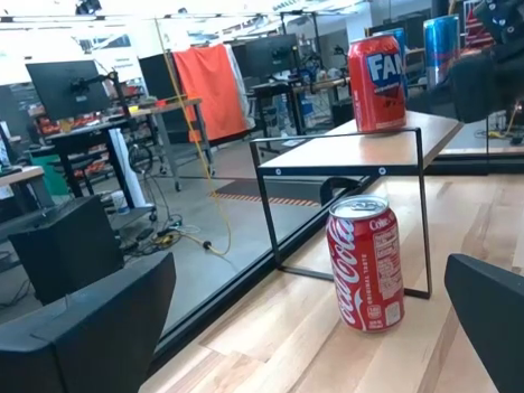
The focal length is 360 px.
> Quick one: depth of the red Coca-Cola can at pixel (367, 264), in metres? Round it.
Approximately 0.32m
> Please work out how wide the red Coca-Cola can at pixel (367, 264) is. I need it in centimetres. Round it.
Approximately 6cm
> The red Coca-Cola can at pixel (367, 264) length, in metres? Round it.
Approximately 0.13m
